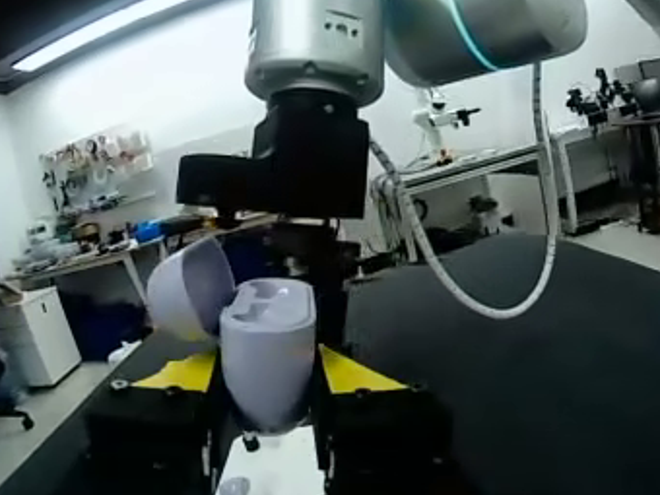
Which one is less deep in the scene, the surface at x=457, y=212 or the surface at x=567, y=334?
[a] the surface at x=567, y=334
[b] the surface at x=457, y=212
[a]
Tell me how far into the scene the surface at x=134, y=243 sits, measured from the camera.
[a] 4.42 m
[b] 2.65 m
[b]
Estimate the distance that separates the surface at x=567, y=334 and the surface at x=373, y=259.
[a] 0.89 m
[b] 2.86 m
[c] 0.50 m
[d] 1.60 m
[b]
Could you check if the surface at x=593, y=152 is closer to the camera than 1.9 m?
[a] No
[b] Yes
[a]
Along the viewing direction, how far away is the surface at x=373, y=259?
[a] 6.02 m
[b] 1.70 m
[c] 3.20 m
[c]
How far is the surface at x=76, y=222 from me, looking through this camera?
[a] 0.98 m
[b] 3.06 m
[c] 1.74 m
[b]
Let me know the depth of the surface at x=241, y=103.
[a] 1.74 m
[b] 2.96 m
[b]
